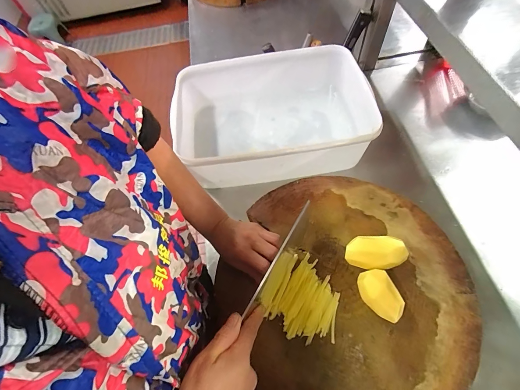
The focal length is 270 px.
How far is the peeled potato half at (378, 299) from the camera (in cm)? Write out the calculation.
Endpoints: (364, 271), (398, 321)
Real span ≈ 9.1 cm
Span in the image = √((398 - 364)² + (321 - 271)²) = 60 px
Distance from the camera = focal length × real span / span in the image = 270 × 9.1 / 60 = 41.0 cm
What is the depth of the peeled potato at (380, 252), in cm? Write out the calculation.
Endpoints: (344, 253), (408, 252)
Real span ≈ 10.3 cm
Span in the image = √((408 - 344)² + (253 - 252)²) = 64 px
Distance from the camera = focal length × real span / span in the image = 270 × 10.3 / 64 = 43.5 cm
